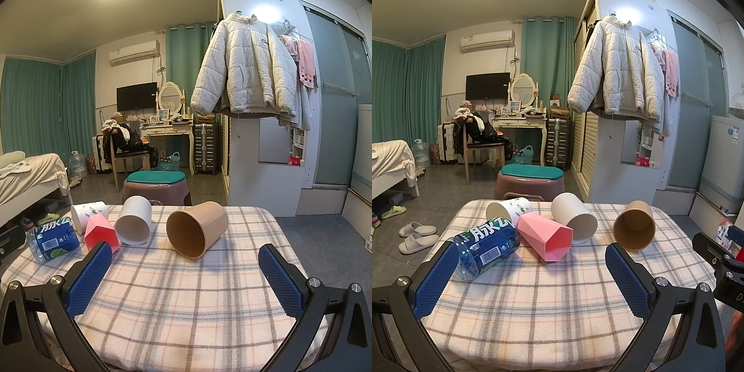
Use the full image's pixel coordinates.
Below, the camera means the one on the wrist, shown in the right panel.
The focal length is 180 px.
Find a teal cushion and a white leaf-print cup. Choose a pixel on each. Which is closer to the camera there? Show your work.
Teal cushion: at (532, 171), depth ≈ 87.8 cm
White leaf-print cup: at (509, 210), depth ≈ 33.0 cm
Compare the depths: 33.0 < 87.8
Answer: white leaf-print cup
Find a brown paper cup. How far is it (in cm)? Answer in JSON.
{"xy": [634, 225], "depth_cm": 35.4}
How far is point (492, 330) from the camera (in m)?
0.17
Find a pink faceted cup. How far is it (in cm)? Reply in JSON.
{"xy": [544, 237], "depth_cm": 27.1}
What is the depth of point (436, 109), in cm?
271.3
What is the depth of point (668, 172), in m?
1.24
